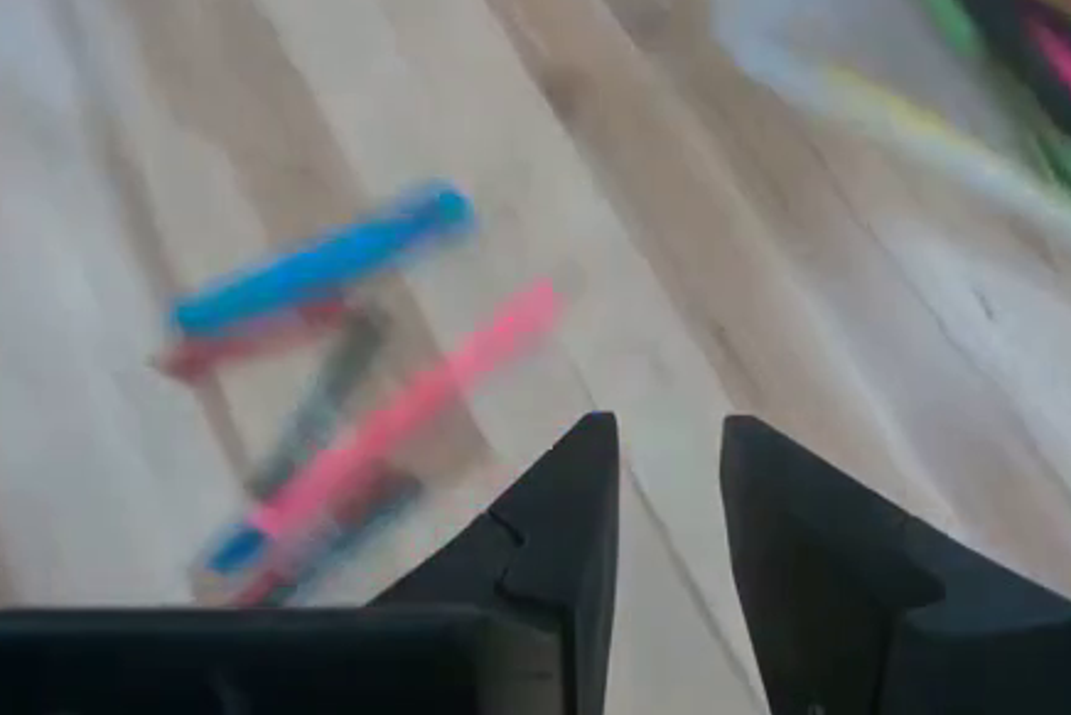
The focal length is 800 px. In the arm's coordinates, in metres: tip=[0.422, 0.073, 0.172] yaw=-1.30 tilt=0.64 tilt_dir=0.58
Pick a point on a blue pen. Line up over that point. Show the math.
Blue pen: pixel (426, 214)
Spot straight below the gripper: (737, 484)
Error right in the image ≈ -0.119 m
Error up in the image ≈ 0.108 m
Image right, in the arm's axes = (cos(yaw), sin(yaw)) = (cos(-1.30), sin(-1.30)) = (0.267, -0.964)
Image up, in the arm's axes = (-sin(yaw), cos(yaw)) = (0.964, 0.267)
Move = error right × image right + error up × image up = -0.119 × (0.267, -0.964) + 0.108 × (0.964, 0.267) = (0.072, 0.144) m
Goal = tip + move = (0.422, 0.073) + (0.072, 0.144) = (0.494, 0.217) m
Distance to move = √(0.072² + 0.144²) = 0.161 m
Lined up before moving (within 0.02 m)? 0.161 ≥ 0.02, so no
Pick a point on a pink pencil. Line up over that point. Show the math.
Pink pencil: pixel (342, 470)
Spot straight below the gripper: (737, 484)
Error right in the image ≈ -0.151 m
Error up in the image ≈ 0.006 m
Image right, in the arm's axes = (cos(yaw), sin(yaw)) = (cos(-1.30), sin(-1.30)) = (0.267, -0.964)
Image up, in the arm's axes = (-sin(yaw), cos(yaw)) = (0.964, 0.267)
Move = error right × image right + error up × image up = -0.151 × (0.267, -0.964) + 0.006 × (0.964, 0.267) = (-0.035, 0.147) m
Goal = tip + move = (0.422, 0.073) + (-0.035, 0.147) = (0.387, 0.220) m
Distance to move = √((-0.035)² + 0.147²) = 0.151 m
Lined up before moving (within 0.02 m)? 0.151 ≥ 0.02, so no
